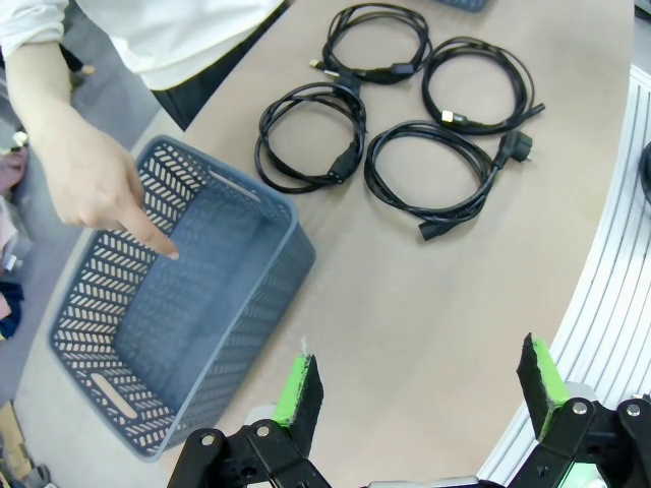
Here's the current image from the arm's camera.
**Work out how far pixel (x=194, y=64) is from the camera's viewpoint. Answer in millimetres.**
547 millimetres.

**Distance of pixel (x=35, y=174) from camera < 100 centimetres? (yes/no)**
No.

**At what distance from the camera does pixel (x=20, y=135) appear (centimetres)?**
Roughly 214.3 centimetres.

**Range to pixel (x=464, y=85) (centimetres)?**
It's 46.8 centimetres away.

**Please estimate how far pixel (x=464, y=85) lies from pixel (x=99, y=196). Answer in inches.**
Straight line: 18.8 inches.

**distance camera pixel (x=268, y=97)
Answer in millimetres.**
I'd estimate 528 millimetres.

